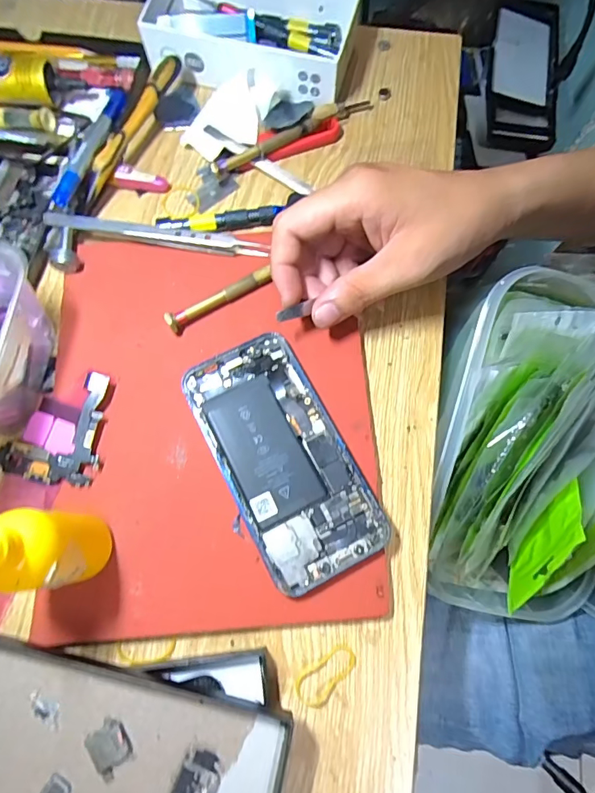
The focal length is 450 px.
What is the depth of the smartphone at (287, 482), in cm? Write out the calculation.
Edge pixels: (228, 350), (341, 574)
Physical size parallel to the image plane ≈ 14.9 cm
Apparent size = sqrt((341 - 228)^2 + (574 - 350)^2) = 251 px
Distance from the camera = focal length * physical size / apparent size = 450 * 14.9 / 251 = 26.7 cm
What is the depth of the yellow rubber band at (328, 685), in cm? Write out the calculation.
Edge pixels: (348, 645), (301, 703)
Physical size parallel to the image plane ≈ 4.0 cm
Apparent size = sqrt((348 - 301)^2 + (703 - 645)^2) = 75 px
Distance from the camera = focal length * physical size / apparent size = 450 * 4.0 / 75 = 24.0 cm
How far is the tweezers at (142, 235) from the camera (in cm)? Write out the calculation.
Edge pixels: (43, 221), (269, 250)
Physical size parallel to the image plane ≈ 15.7 cm
Apparent size = sqrt((269 - 43)^2 + (250 - 221)^2) = 228 px
Distance from the camera = focal length * physical size / apparent size = 450 * 15.7 / 228 = 31.0 cm
